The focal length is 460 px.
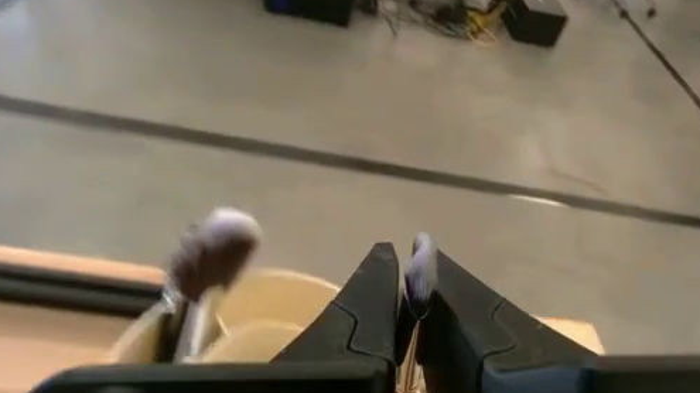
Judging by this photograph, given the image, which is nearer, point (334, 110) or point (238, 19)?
point (334, 110)

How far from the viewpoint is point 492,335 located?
6.4 cm

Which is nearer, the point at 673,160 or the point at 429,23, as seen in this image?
the point at 673,160

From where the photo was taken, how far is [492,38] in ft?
8.800

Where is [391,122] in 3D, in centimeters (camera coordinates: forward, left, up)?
(194.5, -17.5, 31.6)

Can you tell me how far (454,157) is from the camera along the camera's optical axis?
73.66 inches

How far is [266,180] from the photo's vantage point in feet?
5.209

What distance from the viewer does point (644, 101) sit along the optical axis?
2.537 metres

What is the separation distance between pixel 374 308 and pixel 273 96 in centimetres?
191.0

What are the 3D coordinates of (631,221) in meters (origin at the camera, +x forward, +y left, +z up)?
(1.814, -1.142, -0.100)

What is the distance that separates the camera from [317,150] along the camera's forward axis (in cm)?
173.9

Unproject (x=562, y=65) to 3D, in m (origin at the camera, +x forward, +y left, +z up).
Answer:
(2.630, -1.247, 0.769)

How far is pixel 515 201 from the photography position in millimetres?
1762

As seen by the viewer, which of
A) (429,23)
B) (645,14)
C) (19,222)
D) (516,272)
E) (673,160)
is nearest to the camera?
(19,222)

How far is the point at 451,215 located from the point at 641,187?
38.82 inches

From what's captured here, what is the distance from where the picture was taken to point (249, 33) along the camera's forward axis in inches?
86.53

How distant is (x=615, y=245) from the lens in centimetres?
170.2

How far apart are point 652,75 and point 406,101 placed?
1813mm

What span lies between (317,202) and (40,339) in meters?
1.273

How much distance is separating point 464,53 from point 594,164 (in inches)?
36.87

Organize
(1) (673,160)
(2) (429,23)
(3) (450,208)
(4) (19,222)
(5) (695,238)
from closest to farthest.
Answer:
(4) (19,222) < (3) (450,208) < (5) (695,238) < (1) (673,160) < (2) (429,23)

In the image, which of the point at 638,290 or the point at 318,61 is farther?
the point at 318,61

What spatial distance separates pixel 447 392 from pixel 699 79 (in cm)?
368.4
